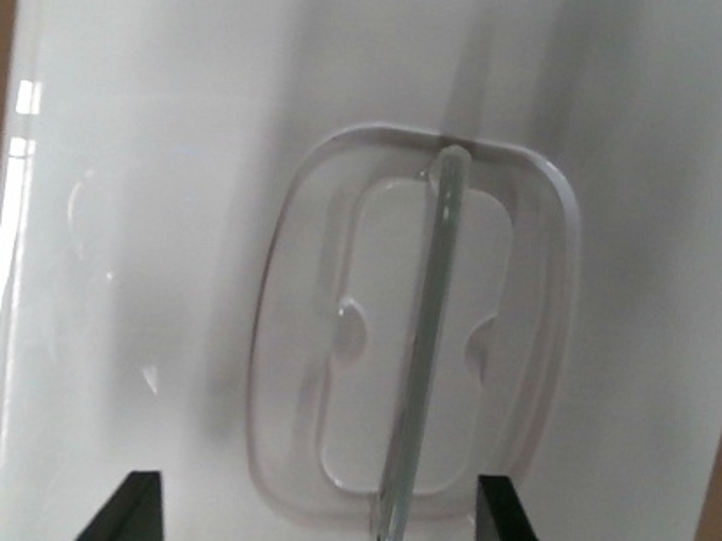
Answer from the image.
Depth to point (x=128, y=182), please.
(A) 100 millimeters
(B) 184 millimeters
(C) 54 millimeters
(B) 184 millimeters
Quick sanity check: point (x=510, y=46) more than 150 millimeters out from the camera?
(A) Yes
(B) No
(A) Yes
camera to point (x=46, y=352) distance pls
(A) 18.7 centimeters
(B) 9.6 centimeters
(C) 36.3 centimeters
(A) 18.7 centimeters
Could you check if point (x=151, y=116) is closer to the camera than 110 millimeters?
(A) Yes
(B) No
(B) No
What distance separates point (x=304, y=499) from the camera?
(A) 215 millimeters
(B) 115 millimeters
(A) 215 millimeters
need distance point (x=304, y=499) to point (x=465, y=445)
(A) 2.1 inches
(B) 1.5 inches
(A) 2.1 inches
